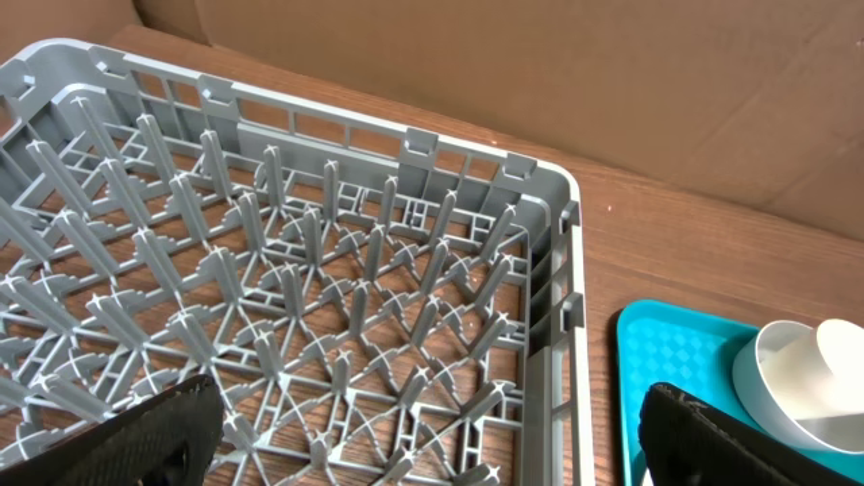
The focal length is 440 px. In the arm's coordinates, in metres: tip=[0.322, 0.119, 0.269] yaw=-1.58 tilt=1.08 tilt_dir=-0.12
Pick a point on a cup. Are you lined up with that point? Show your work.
Cup: at (814, 370)
Going straight down, the gripper lands: below the image
Offset right in the image ≈ 0.371 m
Offset up in the image ≈ 0.097 m
Image right, in the arm's axes = (cos(yaw), sin(yaw)) = (cos(-1.58), sin(-1.58)) = (-0.009, -1.000)
Image up, in the arm's axes = (-sin(yaw), cos(yaw)) = (1.000, -0.009)
Move = offset right · image right + offset up · image up = 0.371 · (-0.009, -1.000) + 0.097 · (1.000, -0.009) = (0.094, -0.372) m
New position = tip + move = (0.322, 0.119) + (0.094, -0.372) = (0.416, -0.253) m
Distance to move = √(0.094² + (-0.372)²) = 0.384 m
Lined up (within 0.02 m)? 0.384 ≥ 0.02, so no
